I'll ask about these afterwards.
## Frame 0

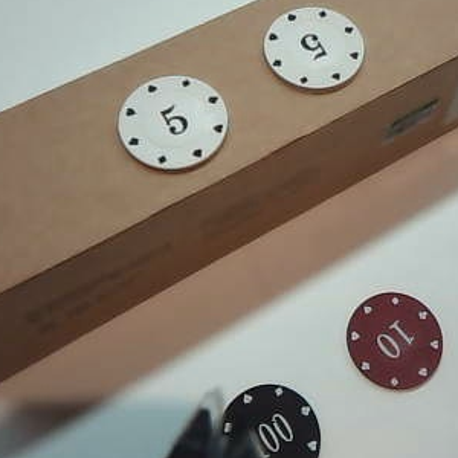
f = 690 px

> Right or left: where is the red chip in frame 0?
right
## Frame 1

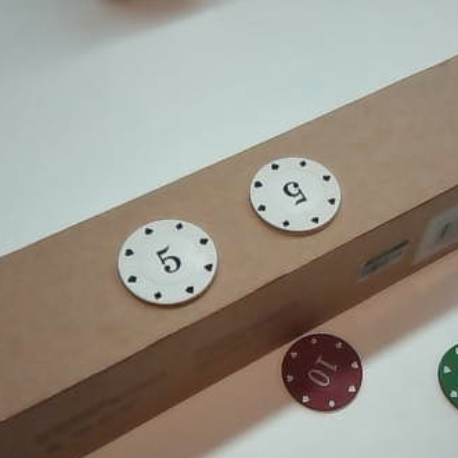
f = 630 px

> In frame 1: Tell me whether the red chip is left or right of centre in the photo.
right
